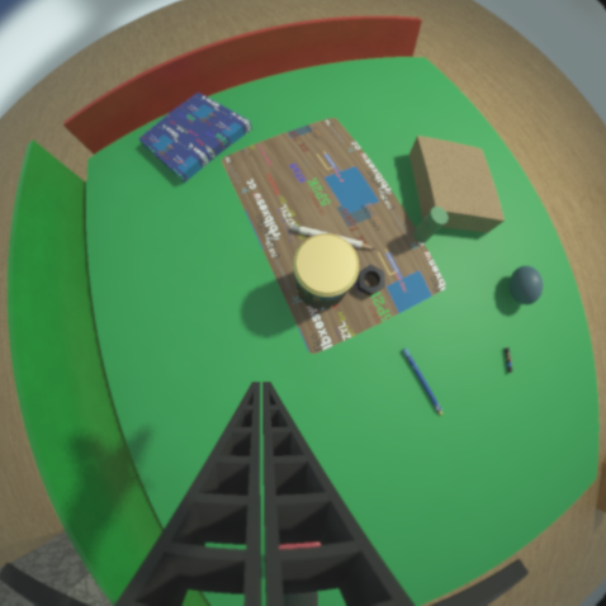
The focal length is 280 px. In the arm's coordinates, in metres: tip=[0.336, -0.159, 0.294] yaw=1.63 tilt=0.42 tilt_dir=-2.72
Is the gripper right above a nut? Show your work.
Nut: pixel (373, 273)
Spot straight below the gripper: (289, 364)
Error right in the picture ≈ 0.127 m
Error up in the picture ≈ 0.128 m
Picture right, in the arm's axes = (cos(yaw), sin(yaw)) = (cos(1.63), sin(1.63)) = (-0.059, 0.998)
Picture up, in the arm's axes = (-sin(yaw), cos(yaw)) = (-0.998, -0.059)
Move = error right · picture right + error up · picture up = 0.127 · (-0.059, 0.998) + 0.128 · (-0.998, -0.059) = (-0.135, 0.119) m
New position = tip + move = (0.336, -0.159) + (-0.135, 0.119) = (0.201, -0.040) m
Distance to move = √((-0.135)² + 0.119²) = 0.180 m
Lined up (within 0.02 m)? 0.180 ≥ 0.02, so no
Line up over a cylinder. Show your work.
Cylinder: pixel (430, 225)
Spot straight below the gripper: (289, 364)
Error right in the picture ≈ 0.210 m
Error up in the picture ≈ 0.185 m
Picture right, in the arm's axes = (cos(yaw), sin(yaw)) = (cos(1.63), sin(1.63)) = (-0.059, 0.998)
Picture up, in the arm's axes = (-sin(yaw), cos(yaw)) = (-0.998, -0.059)
Move = error right · picture right + error up · picture up = 0.210 · (-0.059, 0.998) + 0.185 · (-0.998, -0.059) = (-0.197, 0.199) m
New position = tip + move = (0.336, -0.159) + (-0.197, 0.199) = (0.139, 0.040) m
Distance to move = √((-0.197)² + 0.199²) = 0.280 m
Lined up before the move (within 0.02 m)? 0.280 ≥ 0.02, so no
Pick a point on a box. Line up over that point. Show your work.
Box: pixel (455, 184)
Spot straight below the gripper: (289, 364)
Error right in the picture ≈ 0.281 m
Error up in the picture ≈ 0.264 m
Picture right, in the arm's axes = (cos(yaw), sin(yaw)) = (cos(1.63), sin(1.63)) = (-0.059, 0.998)
Picture up, in the arm's axes = (-sin(yaw), cos(yaw)) = (-0.998, -0.059)
Move = error right · picture right + error up · picture up = 0.281 · (-0.059, 0.998) + 0.264 · (-0.998, -0.059) = (-0.280, 0.265) m
New position = tip + move = (0.336, -0.159) + (-0.280, 0.265) = (0.056, 0.106) m
Distance to move = √((-0.280)² + 0.265²) = 0.386 m
Lined up before the move (within 0.02 m)? 0.386 ≥ 0.02, so no
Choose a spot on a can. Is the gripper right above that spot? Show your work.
Can: pixel (325, 270)
Spot straight below the gripper: (289, 364)
Error right in the picture ≈ 0.046 m
Error up in the picture ≈ 0.104 m
Picture right, in the arm's axes = (cos(yaw), sin(yaw)) = (cos(1.63), sin(1.63)) = (-0.059, 0.998)
Picture up, in the arm's axes = (-sin(yaw), cos(yaw)) = (-0.998, -0.059)
Move = error right · picture right + error up · picture up = 0.046 · (-0.059, 0.998) + 0.104 · (-0.998, -0.059) = (-0.107, 0.040) m
New position = tip + move = (0.336, -0.159) + (-0.107, 0.040) = (0.229, -0.119) m
Distance to move = √((-0.107)² + 0.040²) = 0.114 m
Lined up (within 0.02 m)? 0.114 ≥ 0.02, so no
